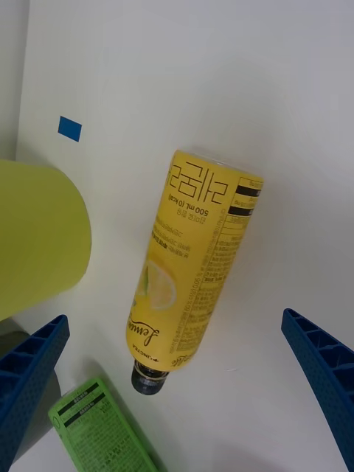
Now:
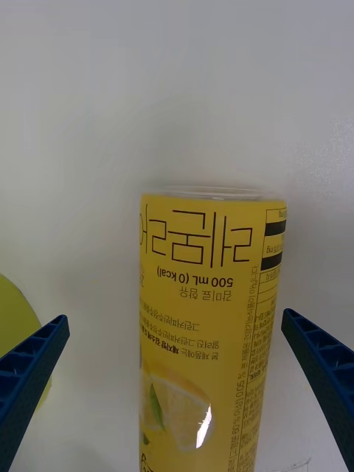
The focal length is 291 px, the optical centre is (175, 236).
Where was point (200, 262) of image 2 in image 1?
[192, 196]
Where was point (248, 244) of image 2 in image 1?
[223, 194]
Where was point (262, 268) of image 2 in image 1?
[229, 212]
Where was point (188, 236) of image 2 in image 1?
[190, 179]
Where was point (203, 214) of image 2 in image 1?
[201, 168]
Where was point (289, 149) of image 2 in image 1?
[287, 147]
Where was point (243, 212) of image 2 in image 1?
[224, 173]
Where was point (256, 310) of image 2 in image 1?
[219, 237]
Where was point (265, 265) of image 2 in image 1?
[232, 211]
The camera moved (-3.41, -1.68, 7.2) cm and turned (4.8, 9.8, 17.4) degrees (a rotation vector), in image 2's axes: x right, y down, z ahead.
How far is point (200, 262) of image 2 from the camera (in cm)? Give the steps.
Match in image 1: (192, 196)
Lens distortion: small
Corrected for the turn = (192, 196) rotated by (-4.8, -9.8, -17.4) degrees = (134, 224)
Disparity in x = 134 - 200 = -66 px
Pixels from centre = 134 - 175 = -41 px
Depth = (focal length × move right - pixels from centre × move ahead) / disparity = (291 × (-3.41) - (-41) × 7.2) / (-66) = (-992.31 - (-295.2)) / (-66) = -697.11 / (-66) = 10.6 cm
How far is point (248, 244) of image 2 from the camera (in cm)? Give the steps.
Match in image 1: (223, 194)
Lens distortion: small
Corrected for the turn = (223, 194) rotated by (-4.8, -9.8, -17.4) degrees = (163, 214)
Disparity in x = 163 - 248 = -85 px
Pixels from centre = 163 - 175 = -12 px
Depth = (focal length × move right - pixels from centre × move ahead) / disparity = (291 × (-3.41) - (-12) × 7.2) / (-85) = (-992.31 - (-86.4)) / (-85) = -905.91 / (-85) = 10.7 cm
